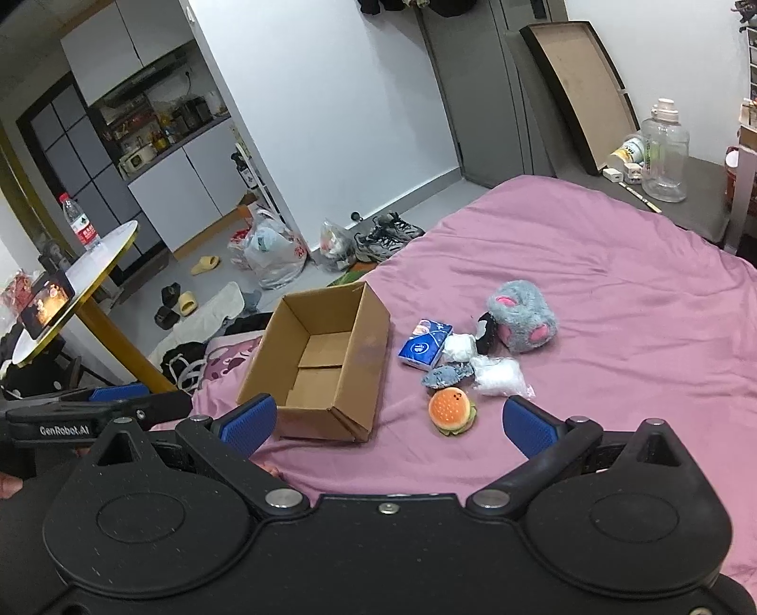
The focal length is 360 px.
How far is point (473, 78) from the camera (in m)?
1.264
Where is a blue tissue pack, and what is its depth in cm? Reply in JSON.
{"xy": [424, 342], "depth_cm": 48.2}
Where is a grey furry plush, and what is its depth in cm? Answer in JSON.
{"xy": [523, 323], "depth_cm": 40.1}
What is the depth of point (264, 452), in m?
0.475
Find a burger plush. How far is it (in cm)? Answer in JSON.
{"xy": [451, 410], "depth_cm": 38.6}
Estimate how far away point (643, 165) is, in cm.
62.1
